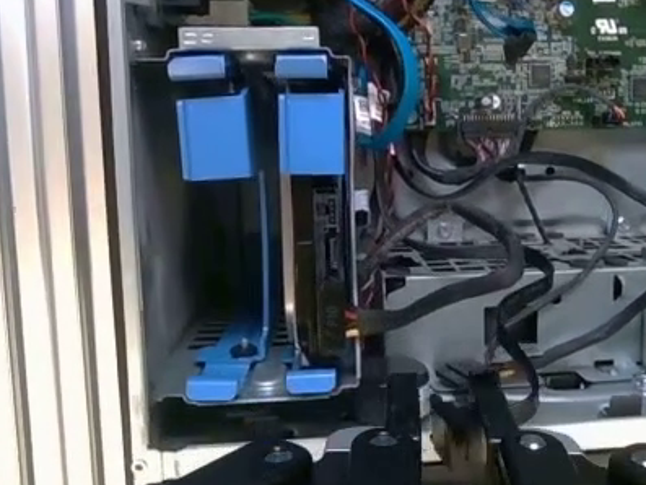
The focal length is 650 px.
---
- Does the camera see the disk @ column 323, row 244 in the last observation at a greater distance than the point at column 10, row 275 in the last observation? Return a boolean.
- false
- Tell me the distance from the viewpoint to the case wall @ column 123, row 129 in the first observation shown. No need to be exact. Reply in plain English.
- Depth: 20cm.
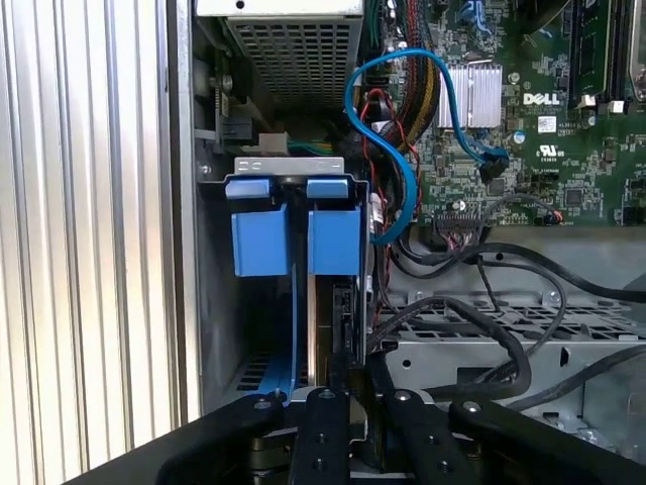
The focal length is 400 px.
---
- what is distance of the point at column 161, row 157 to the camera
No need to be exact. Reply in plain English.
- Roughly 31cm.
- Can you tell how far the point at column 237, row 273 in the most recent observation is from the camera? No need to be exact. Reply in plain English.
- Maybe 16cm.
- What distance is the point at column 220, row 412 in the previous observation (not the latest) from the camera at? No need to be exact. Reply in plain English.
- 22cm or so.
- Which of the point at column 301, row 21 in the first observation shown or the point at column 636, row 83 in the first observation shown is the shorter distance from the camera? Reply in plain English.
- The point at column 301, row 21 in the first observation shown sits closer.
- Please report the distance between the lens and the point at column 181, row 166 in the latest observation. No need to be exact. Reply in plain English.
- 15cm, roughly.
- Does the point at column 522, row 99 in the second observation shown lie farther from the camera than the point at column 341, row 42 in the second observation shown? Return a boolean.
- true
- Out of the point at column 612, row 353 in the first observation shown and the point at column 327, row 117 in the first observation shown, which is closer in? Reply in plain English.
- The point at column 327, row 117 in the first observation shown is closest.
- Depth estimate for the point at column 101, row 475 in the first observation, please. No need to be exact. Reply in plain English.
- Somewhere near 39cm.
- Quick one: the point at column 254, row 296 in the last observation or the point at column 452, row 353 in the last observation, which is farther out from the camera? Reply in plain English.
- That would be the point at column 254, row 296 in the last observation.
